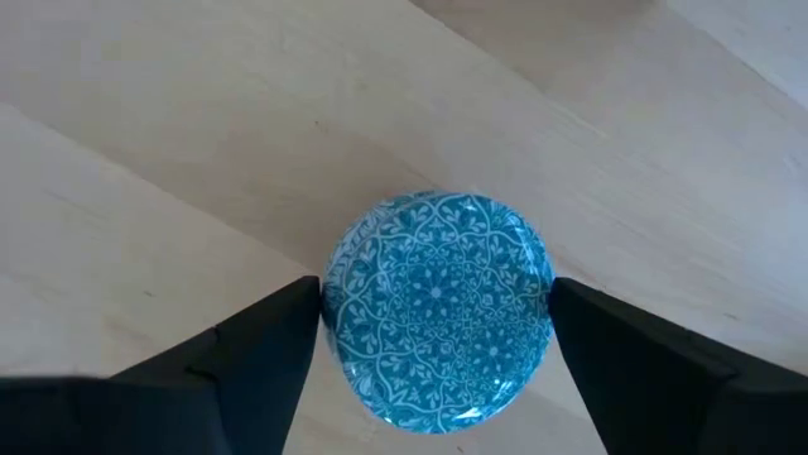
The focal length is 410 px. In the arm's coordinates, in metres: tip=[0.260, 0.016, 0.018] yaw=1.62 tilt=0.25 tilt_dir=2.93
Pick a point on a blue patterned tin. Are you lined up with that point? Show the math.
Blue patterned tin: at (438, 310)
Spot straight below the gripper: (441, 294)
Offset right in the image ≈ -0.002 m
Offset up in the image ≈ 0.000 m
Image right, in the arm's axes = (cos(yaw), sin(yaw)) = (cos(1.62), sin(1.62)) = (-0.049, 0.999)
Image up, in the arm's axes = (-sin(yaw), cos(yaw)) = (-0.999, -0.049)
Move = offset right × image right + offset up × image up = -0.002 × (-0.049, 0.999) + 0.000 × (-0.999, -0.049) = (0.000, -0.002) m
New position = tip + move = (0.260, 0.016) + (0.000, -0.002) = (0.260, 0.014) m
Length of the move = √(0.000² + (-0.002)²) = 0.002 m
Lined up (within 0.02 m)? 0.002 < 0.02, so yes
